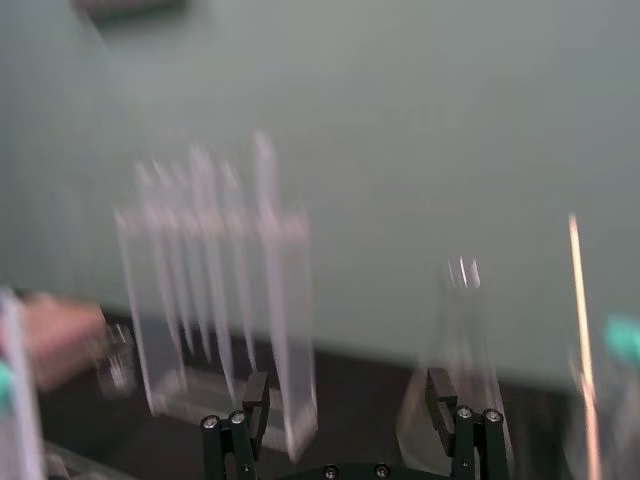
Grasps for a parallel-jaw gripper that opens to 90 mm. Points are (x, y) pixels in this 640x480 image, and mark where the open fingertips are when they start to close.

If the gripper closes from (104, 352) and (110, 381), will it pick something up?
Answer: Yes

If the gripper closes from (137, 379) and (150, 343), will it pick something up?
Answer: No

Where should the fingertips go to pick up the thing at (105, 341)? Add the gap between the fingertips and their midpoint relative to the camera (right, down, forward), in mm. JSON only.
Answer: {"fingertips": [[86, 363], [139, 365]], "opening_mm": 60, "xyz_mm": [-218, 122, 404]}

